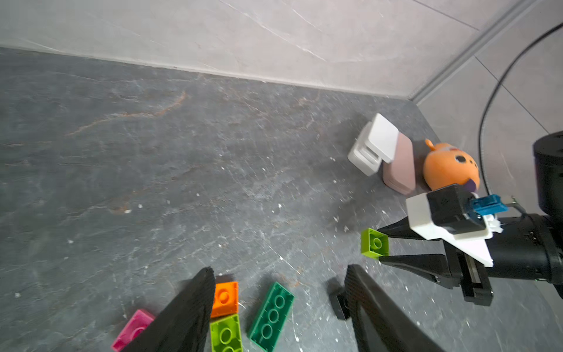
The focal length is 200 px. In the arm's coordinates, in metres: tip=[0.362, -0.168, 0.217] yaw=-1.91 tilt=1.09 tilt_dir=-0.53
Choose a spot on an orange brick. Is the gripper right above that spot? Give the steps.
Orange brick: pixel (224, 298)
Where the gripper would land: (229, 297)
Gap right in the picture ≈ -0.006 m
Gap up in the picture ≈ 0.000 m
Picture right, in the arm's axes = (cos(yaw), sin(yaw)) = (cos(-1.91), sin(-1.91)) = (-0.333, -0.943)
Picture up, in the arm's axes = (-sin(yaw), cos(yaw)) = (0.943, -0.333)
Move = gap right × picture right + gap up × picture up = -0.006 × (-0.333, -0.943) + 0.000 × (0.943, -0.333) = (0.002, 0.006) m
Goal = tip + move = (0.362, -0.168) + (0.002, 0.006) = (0.364, -0.162) m
Length of the move = √(0.002² + 0.006²) = 0.006 m
Lined up (within 0.02 m)? 0.006 < 0.02, so yes
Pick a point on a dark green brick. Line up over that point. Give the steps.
Dark green brick: pixel (271, 315)
Where the gripper would land: (229, 297)
Gap right in the picture ≈ 0.055 m
Gap up in the picture ≈ -0.017 m
Picture right, in the arm's axes = (cos(yaw), sin(yaw)) = (cos(-1.91), sin(-1.91)) = (-0.333, -0.943)
Picture up, in the arm's axes = (-sin(yaw), cos(yaw)) = (0.943, -0.333)
Move = gap right × picture right + gap up × picture up = 0.055 × (-0.333, -0.943) + (-0.017) × (0.943, -0.333) = (-0.034, -0.046) m
Goal = tip + move = (0.362, -0.168) + (-0.034, -0.046) = (0.328, -0.214) m
Length of the move = √((-0.034)² + (-0.046)²) = 0.057 m
Lined up to begin with (within 0.02 m)? 0.057 ≥ 0.02, so no
